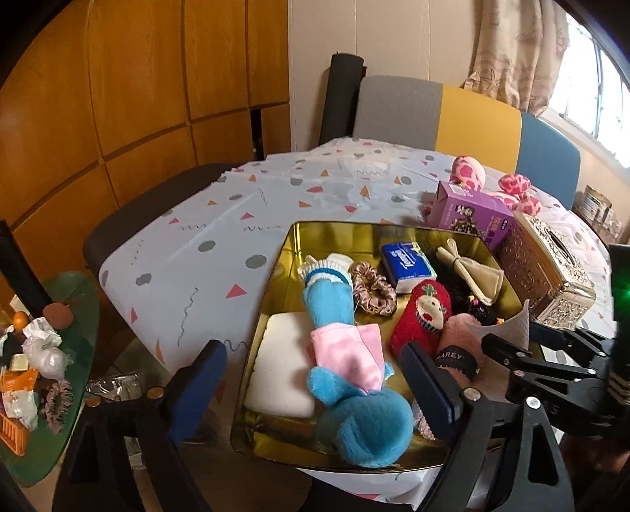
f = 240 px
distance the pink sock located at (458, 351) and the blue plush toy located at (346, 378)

Approximately 11.4 centimeters.

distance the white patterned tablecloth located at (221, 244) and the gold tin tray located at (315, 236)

Approximately 16.2 centimeters.

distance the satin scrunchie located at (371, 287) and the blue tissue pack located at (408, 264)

Approximately 5.4 centimeters.

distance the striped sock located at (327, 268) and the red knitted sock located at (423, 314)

Approximately 11.0 centimeters.

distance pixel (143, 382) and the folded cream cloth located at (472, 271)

Approximately 76.5 centimeters.

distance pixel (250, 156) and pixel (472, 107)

Approximately 110.1 centimeters.

